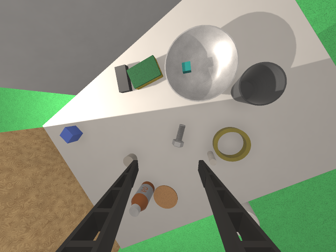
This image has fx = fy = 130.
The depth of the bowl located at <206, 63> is 35.7 centimetres.
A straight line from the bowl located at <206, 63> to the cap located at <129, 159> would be 38.3 centimetres long.
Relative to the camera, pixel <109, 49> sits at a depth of 61.5 centimetres.
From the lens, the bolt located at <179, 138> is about 38.2 centimetres away.
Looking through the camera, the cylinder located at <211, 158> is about 33.6 centimetres away.
